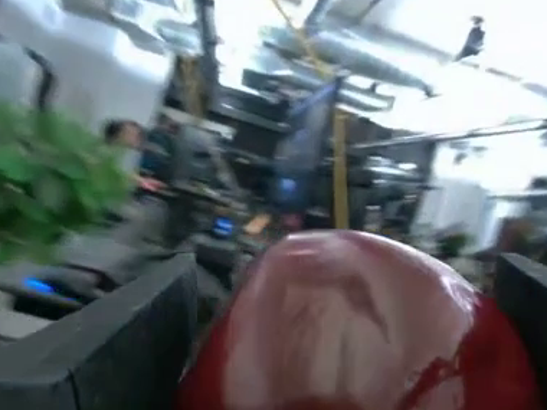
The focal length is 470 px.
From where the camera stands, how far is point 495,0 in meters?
3.525

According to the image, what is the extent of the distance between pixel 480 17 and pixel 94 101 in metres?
4.058

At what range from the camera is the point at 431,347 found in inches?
3.01

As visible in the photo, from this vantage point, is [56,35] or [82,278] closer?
[82,278]

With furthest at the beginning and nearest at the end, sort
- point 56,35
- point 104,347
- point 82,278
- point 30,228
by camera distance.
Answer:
point 56,35, point 82,278, point 30,228, point 104,347

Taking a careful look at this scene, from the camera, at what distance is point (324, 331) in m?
0.077

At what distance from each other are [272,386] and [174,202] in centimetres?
385.5

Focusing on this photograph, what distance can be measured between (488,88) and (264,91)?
7.876 feet

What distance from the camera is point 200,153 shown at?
3961 millimetres

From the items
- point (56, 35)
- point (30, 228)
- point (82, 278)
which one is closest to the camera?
point (30, 228)

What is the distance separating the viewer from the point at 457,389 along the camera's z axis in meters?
0.075

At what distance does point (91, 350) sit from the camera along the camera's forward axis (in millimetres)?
65

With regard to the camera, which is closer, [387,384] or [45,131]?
[387,384]

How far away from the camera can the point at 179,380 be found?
0.313 ft

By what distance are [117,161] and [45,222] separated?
0.104 m

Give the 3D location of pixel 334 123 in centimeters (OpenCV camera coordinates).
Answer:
(12.8, -17.0, 95.0)

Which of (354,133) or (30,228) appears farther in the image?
(354,133)

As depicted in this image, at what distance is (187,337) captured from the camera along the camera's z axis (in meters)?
0.100

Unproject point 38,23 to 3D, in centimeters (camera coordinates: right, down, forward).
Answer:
(-254.7, -197.7, 518.0)

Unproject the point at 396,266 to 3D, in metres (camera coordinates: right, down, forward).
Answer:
(0.023, 0.011, 0.085)

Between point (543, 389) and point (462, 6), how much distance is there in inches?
172.26

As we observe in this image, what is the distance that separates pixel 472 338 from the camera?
0.079 metres

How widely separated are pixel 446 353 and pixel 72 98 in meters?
5.775
